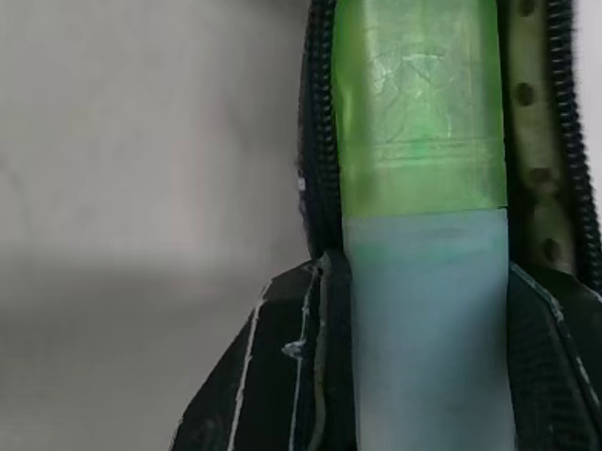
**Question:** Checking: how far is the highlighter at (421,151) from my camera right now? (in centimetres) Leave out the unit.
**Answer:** 8.8

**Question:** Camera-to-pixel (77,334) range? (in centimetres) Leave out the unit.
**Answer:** 13.0

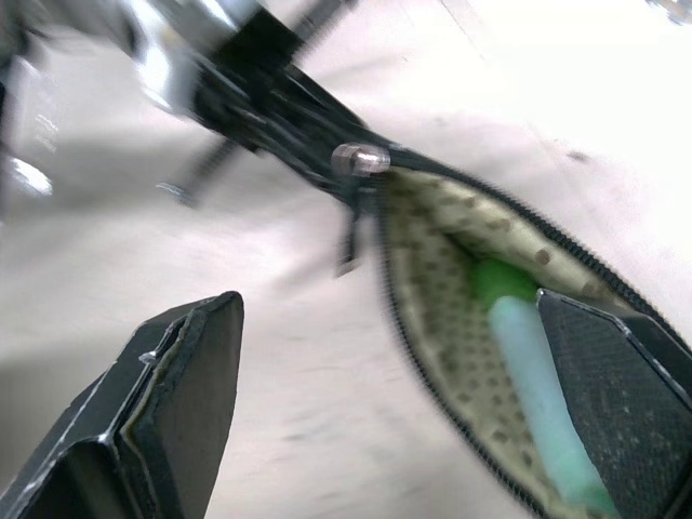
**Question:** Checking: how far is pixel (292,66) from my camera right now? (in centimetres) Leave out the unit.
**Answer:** 17.3

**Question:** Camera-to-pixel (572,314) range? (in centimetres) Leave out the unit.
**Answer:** 8.6

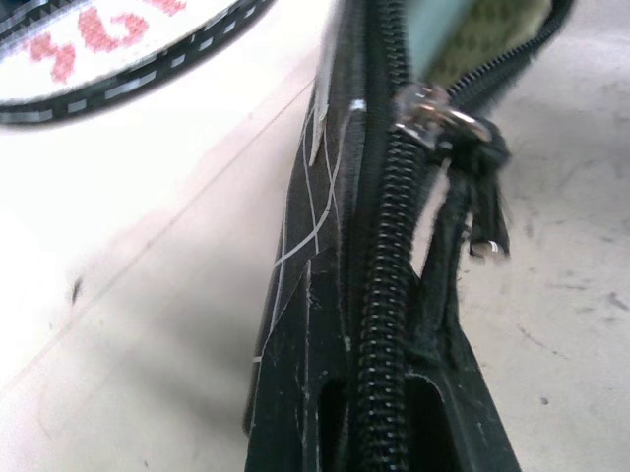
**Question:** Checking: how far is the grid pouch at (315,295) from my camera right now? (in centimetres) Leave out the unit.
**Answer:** 6.8

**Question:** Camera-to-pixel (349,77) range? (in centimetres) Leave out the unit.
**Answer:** 8.2

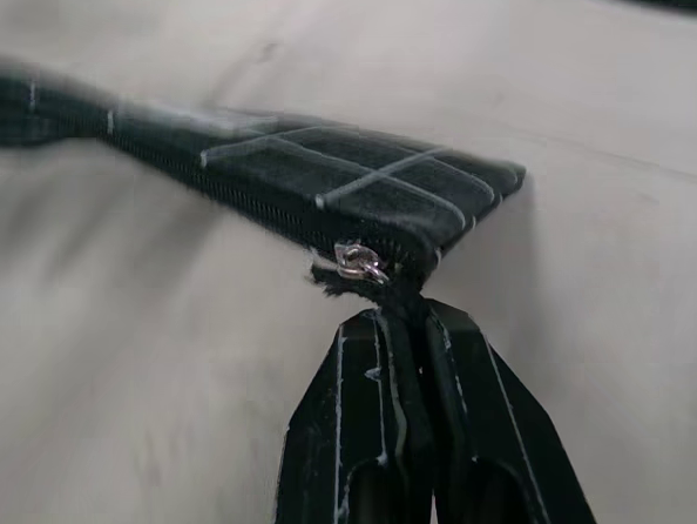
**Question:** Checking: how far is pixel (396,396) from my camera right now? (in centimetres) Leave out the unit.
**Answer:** 6.5

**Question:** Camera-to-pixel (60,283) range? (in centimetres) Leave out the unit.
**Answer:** 20.9

